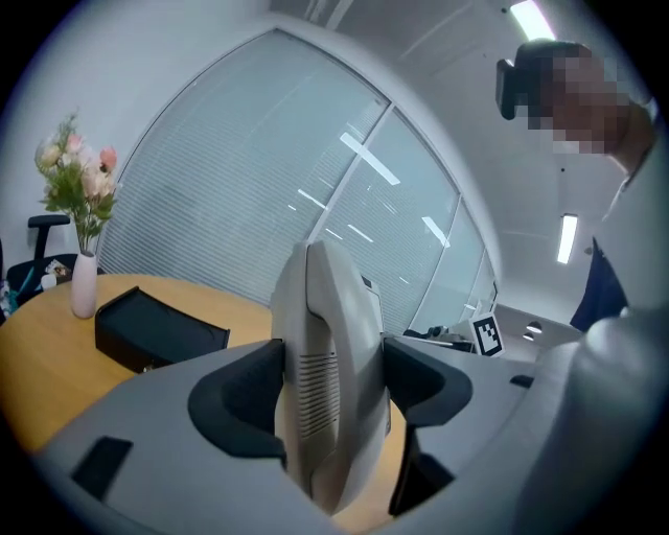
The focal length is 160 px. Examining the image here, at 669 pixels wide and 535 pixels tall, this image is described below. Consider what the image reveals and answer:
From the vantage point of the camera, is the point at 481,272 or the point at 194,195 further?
the point at 481,272

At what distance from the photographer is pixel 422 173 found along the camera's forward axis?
3.552 ft

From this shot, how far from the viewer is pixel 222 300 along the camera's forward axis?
0.564 meters

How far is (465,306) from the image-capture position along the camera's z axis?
1769mm

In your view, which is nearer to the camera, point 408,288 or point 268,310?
point 268,310

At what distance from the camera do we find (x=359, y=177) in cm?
87.2

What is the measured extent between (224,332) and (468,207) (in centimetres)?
229.4

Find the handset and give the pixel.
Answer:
(328, 366)

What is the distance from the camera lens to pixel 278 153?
0.677 m

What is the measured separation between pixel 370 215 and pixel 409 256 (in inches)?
18.19

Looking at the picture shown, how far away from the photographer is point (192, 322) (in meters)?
0.266

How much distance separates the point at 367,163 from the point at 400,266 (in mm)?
750

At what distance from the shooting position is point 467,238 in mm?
1528

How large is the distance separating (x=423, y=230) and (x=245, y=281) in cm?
130.4

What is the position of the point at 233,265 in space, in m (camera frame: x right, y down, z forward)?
(-0.484, 0.002, 0.687)

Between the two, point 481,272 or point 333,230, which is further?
point 481,272

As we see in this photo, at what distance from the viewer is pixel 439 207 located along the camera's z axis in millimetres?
1218

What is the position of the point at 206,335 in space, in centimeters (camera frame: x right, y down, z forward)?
(-26.9, 14.9, 26.3)
